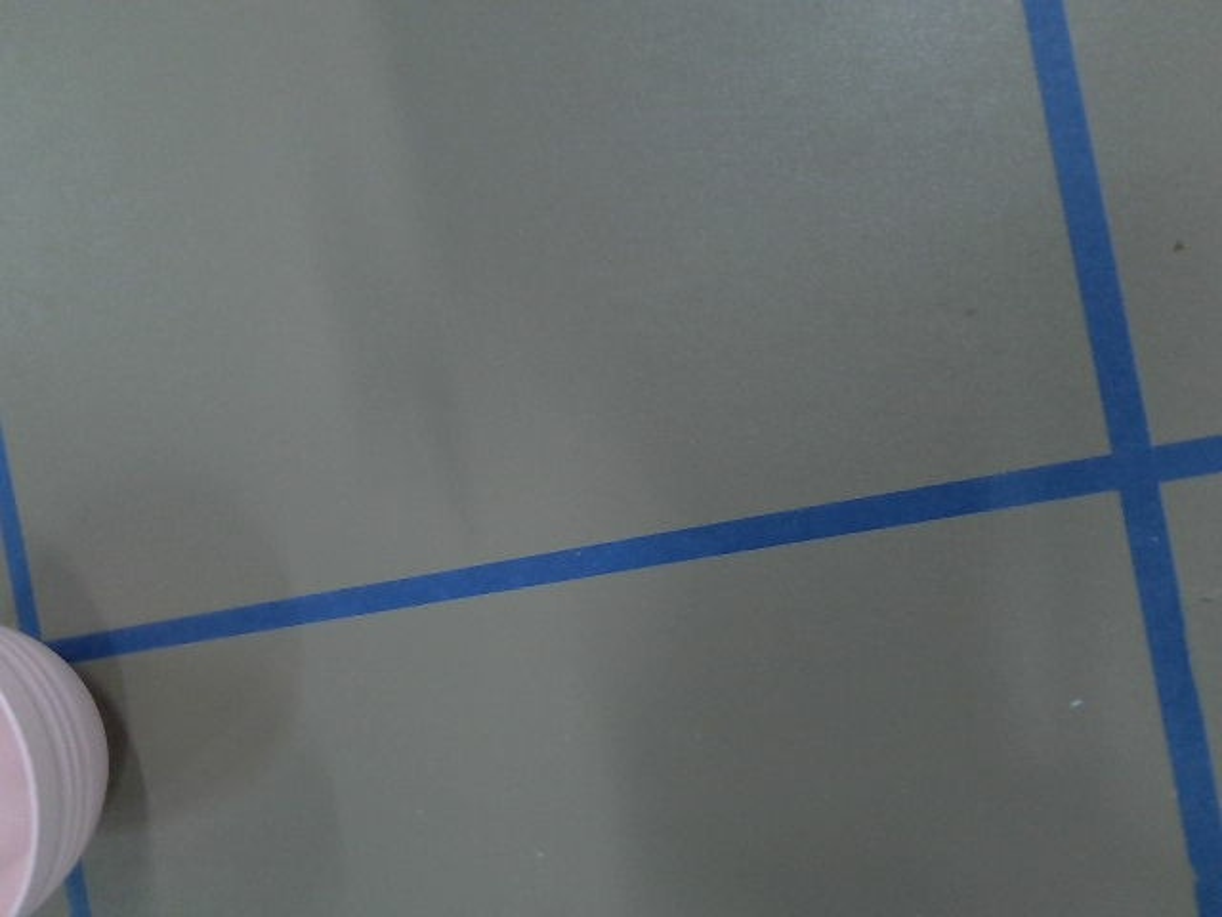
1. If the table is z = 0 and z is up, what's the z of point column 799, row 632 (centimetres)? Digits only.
0.0
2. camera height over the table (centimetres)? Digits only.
27.5
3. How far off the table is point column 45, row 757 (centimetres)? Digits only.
5.1
